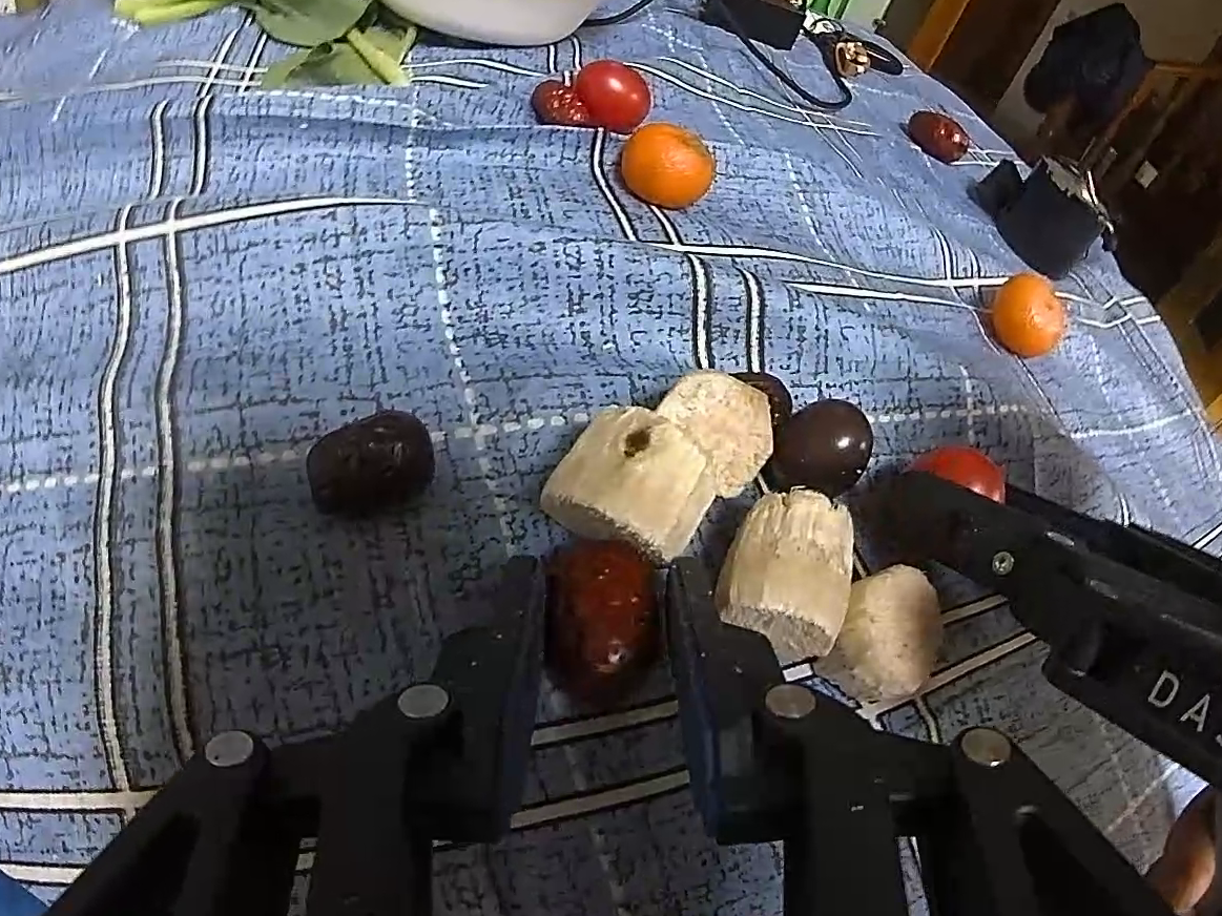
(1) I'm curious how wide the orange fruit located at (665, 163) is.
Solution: The real-world width of the orange fruit located at (665, 163) is close to 0.033 metres.
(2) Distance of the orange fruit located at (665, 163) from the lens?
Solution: Looking through the camera, the orange fruit located at (665, 163) is about 0.207 metres away.
